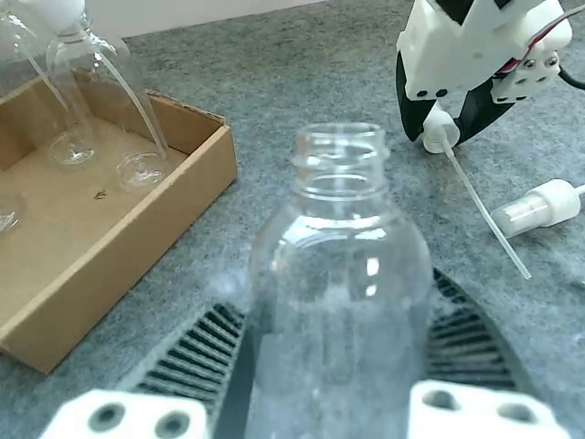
Q: Is point (113, 290) or point (323, 106) the nearer one?
A: point (113, 290)
Q: Is point (454, 377) or point (31, 109) the nearer one?
A: point (454, 377)
Q: Is point (43, 262) or point (65, 158) the nearer one?
A: point (43, 262)
Q: Tell me the distance between the camera and point (579, 67). [inches] Roughly is fine. Number only.
A: 13
